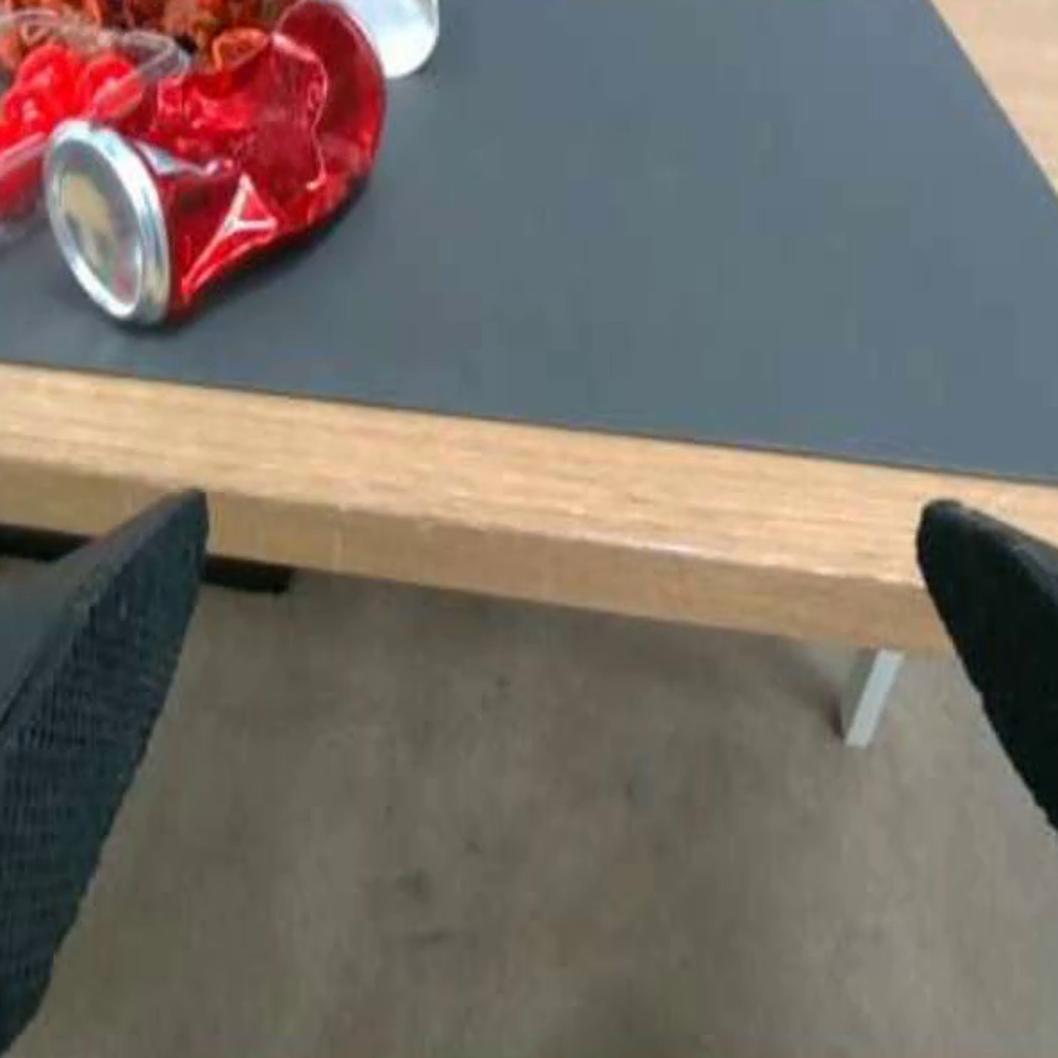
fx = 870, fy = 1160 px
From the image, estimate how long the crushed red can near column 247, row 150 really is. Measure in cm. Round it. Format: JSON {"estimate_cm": 13}
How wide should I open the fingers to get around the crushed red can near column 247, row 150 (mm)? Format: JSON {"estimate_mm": 63}
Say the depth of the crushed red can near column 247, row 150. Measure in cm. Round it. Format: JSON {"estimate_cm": 29}
